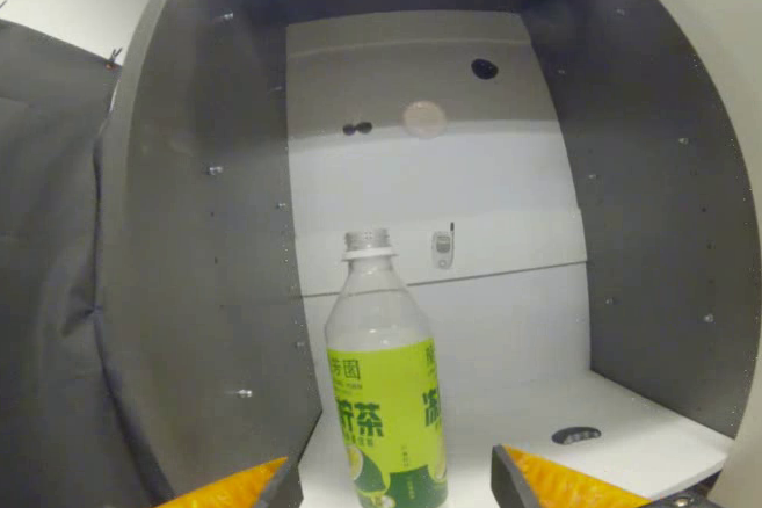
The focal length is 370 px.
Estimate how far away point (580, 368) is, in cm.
44.3
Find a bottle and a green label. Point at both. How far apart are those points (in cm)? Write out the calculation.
Bottle: pixel (378, 335), depth ≈ 19.7 cm
Green label: pixel (384, 382), depth ≈ 19.1 cm
Offset across the image ≈ 2.8 cm
Depth offset = 19.7 − 19.1 = 0.6 cm
Total distance = √(offset across the image² + depth offset²) = √(2.8² + 0.6²) = 2.9 cm
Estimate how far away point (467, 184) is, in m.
0.453
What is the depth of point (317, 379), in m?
0.457
